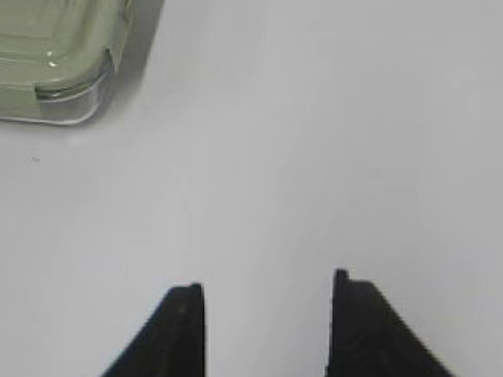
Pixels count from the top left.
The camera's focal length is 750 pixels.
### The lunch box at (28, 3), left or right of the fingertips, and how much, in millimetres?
left 116 millimetres

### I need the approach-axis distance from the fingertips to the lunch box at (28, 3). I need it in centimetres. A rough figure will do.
29 centimetres

